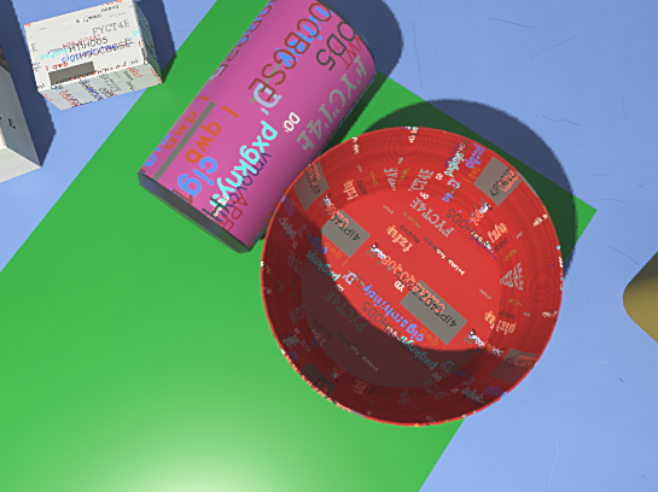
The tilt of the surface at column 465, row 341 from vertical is 90 degrees.
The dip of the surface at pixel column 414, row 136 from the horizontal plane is 87 degrees.
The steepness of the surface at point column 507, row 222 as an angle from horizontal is 77 degrees.
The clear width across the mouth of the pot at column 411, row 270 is 0.13 m.
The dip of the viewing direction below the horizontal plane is 79 degrees.
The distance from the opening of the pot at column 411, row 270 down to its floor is 0.06 m.
